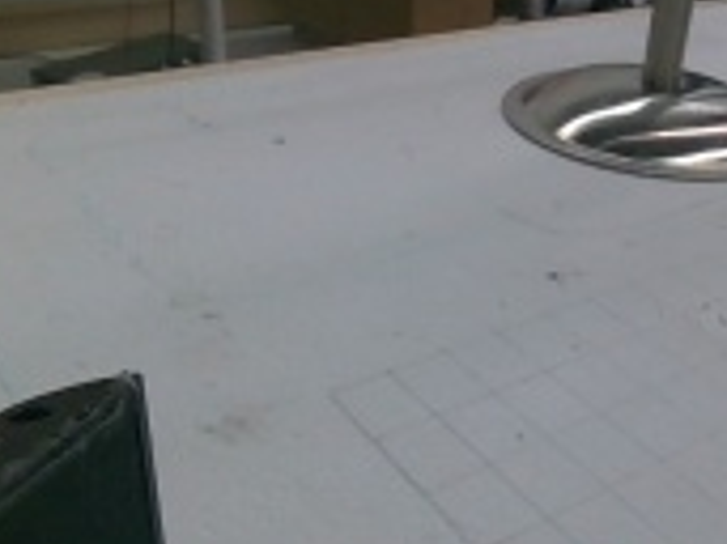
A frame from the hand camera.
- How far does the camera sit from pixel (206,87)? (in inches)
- About 19.1 in.
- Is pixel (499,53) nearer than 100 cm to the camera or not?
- Yes.
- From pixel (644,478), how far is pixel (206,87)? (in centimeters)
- About 32.9 cm.
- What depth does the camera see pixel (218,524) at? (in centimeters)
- About 21.8 cm.
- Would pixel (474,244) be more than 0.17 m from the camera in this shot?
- Yes.
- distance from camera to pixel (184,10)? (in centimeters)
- About 236.4 cm.
